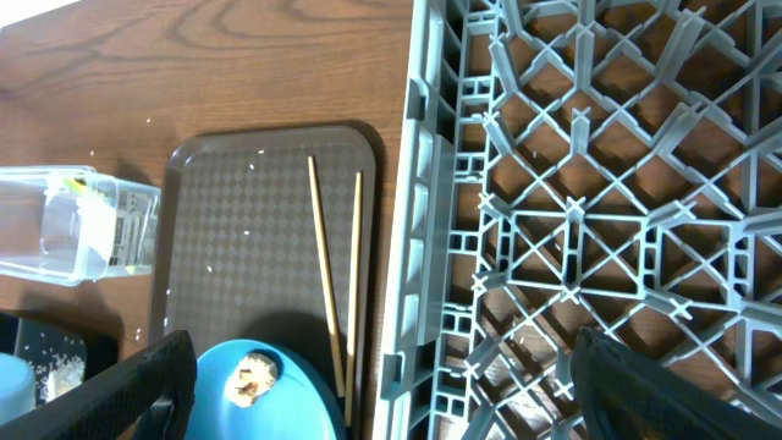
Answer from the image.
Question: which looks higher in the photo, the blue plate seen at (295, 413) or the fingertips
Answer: The fingertips.

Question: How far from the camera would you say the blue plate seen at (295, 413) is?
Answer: 15.3 inches.

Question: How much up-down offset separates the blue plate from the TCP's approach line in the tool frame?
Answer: 10.5 inches down.

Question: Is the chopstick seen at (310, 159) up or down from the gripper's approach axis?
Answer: Down.

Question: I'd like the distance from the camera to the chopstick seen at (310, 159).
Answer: 16.2 inches.

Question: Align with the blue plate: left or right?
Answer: Left.

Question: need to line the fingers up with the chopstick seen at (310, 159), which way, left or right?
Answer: Left.

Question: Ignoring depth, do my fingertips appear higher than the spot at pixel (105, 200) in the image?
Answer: No.

